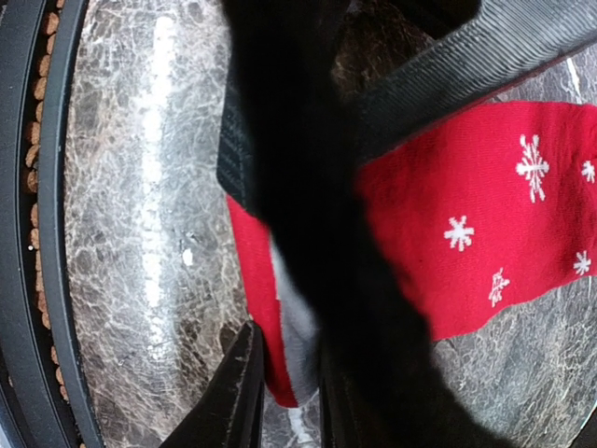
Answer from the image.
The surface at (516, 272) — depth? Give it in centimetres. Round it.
about 10 centimetres

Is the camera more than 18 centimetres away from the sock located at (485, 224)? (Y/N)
N

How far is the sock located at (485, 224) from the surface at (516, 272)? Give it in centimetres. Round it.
about 3 centimetres

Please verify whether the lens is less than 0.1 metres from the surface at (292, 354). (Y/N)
Y

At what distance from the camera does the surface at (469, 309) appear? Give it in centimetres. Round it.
about 10 centimetres

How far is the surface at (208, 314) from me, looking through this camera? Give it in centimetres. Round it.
about 9 centimetres

